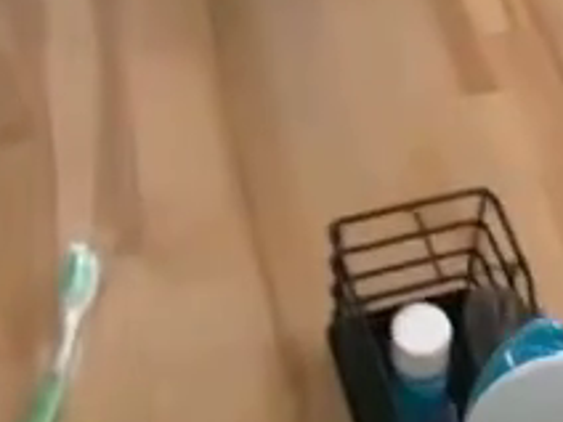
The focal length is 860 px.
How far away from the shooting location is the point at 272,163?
1.678ft

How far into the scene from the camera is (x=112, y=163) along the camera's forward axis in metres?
0.519

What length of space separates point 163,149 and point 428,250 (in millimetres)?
163

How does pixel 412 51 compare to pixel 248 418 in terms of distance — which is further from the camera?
pixel 412 51

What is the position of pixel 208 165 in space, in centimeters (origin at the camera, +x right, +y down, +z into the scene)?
(-3.8, -2.4, 51.3)

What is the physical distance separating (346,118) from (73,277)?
178 millimetres

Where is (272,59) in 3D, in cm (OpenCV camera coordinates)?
(-0.3, -9.2, 56.2)

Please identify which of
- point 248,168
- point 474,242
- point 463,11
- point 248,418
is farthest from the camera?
point 463,11

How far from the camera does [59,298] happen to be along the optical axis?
0.467 meters

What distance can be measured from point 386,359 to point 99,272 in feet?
0.515

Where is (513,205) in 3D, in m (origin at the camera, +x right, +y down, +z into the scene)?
(0.130, -0.004, 0.480)

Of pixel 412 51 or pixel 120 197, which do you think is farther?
pixel 412 51

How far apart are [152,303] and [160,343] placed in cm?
2.4

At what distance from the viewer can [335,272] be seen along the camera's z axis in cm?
44.8

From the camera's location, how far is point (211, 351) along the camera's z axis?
44.2 cm

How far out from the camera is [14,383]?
0.439 meters

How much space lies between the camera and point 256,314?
45.2 cm

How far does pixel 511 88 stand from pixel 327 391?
23.3 centimetres

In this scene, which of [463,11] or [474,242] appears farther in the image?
[463,11]

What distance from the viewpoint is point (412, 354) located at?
32.4 cm

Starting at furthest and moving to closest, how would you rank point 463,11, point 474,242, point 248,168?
point 463,11, point 248,168, point 474,242

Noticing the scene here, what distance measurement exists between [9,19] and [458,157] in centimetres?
28.9

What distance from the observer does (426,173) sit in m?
0.498
